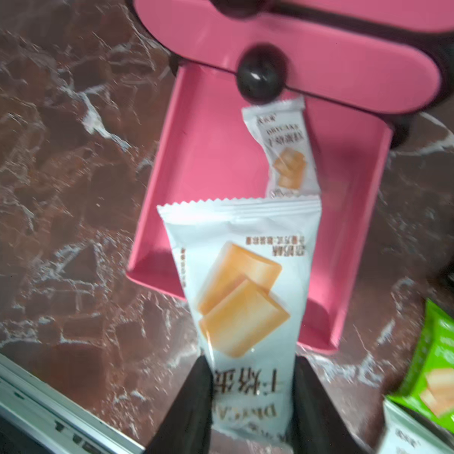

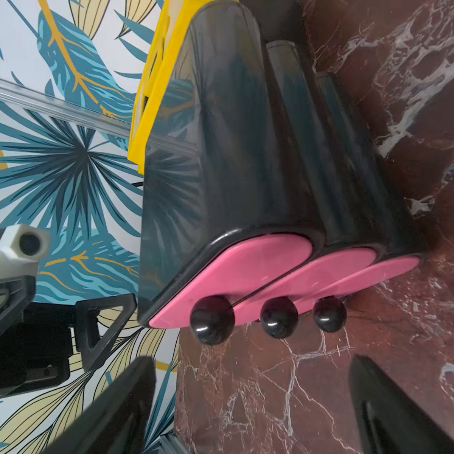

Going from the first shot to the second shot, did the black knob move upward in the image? no
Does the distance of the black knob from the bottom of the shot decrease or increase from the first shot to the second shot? decrease
